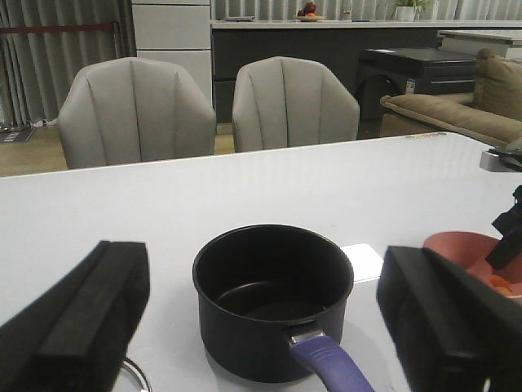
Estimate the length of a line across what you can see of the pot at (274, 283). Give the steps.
Actual size ≈ 14.8 cm
Edges: (200, 324), (345, 303)
Apparent size = sqrt((345 - 200)^2 + (324 - 303)^2) = 147 px
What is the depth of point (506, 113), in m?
1.820
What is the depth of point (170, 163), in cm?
91.9
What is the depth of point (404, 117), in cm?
184.2
